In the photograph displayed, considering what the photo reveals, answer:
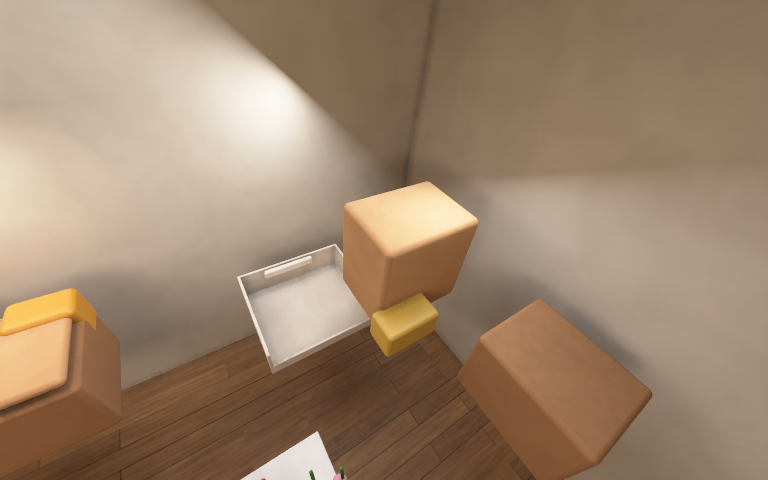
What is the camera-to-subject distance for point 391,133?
1961mm

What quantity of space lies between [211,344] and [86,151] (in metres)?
1.539

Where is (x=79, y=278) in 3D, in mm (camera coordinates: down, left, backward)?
(186, 1473, -1459)

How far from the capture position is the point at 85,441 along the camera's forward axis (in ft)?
5.946

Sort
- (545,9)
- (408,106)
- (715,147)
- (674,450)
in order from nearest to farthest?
(715,147) → (545,9) → (674,450) → (408,106)

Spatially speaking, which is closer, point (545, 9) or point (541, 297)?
point (545, 9)

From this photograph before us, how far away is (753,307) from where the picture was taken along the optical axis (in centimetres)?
94.4

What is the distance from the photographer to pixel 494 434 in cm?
205.9

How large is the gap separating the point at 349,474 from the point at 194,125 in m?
2.080

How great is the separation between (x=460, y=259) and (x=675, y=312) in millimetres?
808

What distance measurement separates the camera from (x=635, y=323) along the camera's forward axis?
1.245 metres

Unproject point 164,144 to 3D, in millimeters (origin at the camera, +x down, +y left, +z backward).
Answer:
(-417, 959, -1317)

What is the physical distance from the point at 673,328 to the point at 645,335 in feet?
0.354

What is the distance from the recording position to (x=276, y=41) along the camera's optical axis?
51.67 inches

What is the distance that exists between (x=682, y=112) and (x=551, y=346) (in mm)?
899

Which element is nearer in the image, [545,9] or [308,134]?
[545,9]

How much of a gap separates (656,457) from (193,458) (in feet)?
7.935

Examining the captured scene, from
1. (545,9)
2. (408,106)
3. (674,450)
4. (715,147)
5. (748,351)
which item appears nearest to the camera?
(715,147)

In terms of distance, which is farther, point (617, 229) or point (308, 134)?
point (308, 134)

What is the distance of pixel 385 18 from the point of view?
1.504m

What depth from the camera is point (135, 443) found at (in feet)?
6.000

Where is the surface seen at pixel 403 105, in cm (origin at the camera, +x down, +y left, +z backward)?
(-83.8, -12.2, -187.9)

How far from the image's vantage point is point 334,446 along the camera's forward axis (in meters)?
1.917
